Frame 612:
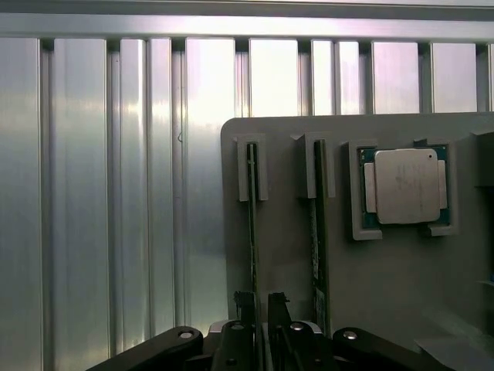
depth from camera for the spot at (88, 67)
7.4 inches
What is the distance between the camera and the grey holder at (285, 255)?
7.2 inches
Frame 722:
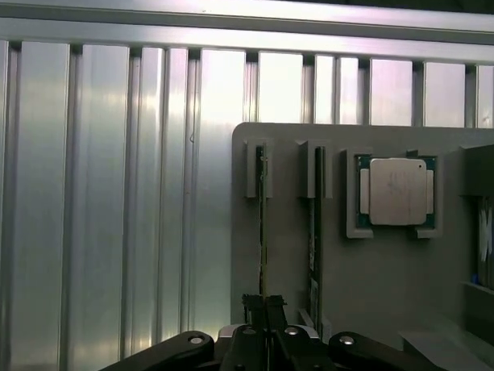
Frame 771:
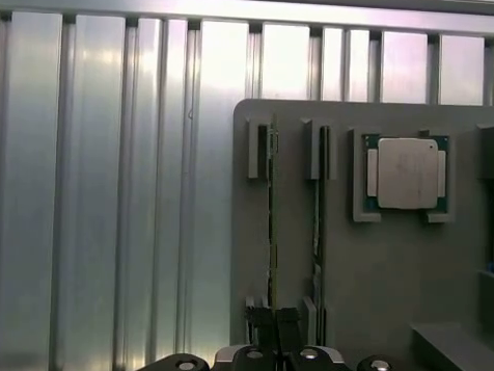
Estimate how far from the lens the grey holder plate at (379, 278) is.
10.2 inches
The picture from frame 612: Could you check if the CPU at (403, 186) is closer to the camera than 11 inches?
yes
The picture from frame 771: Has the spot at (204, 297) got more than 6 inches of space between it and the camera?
yes
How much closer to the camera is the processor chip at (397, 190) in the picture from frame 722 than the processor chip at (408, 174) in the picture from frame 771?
1.8 inches
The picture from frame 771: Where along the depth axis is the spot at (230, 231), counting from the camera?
10.2 inches
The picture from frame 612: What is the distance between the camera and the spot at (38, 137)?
7.2 inches
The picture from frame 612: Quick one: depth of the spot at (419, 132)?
7.5 inches
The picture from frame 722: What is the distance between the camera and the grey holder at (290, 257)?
8.2 inches
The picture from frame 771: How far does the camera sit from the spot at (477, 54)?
10.5 inches
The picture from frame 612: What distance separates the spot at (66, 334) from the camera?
7.3 inches
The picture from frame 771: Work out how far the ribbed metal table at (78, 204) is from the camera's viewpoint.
10.3 inches
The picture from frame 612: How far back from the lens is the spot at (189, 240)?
7.3 inches
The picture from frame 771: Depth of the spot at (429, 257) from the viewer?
10.3 inches
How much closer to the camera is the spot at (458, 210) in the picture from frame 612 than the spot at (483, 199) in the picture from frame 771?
2.9 inches
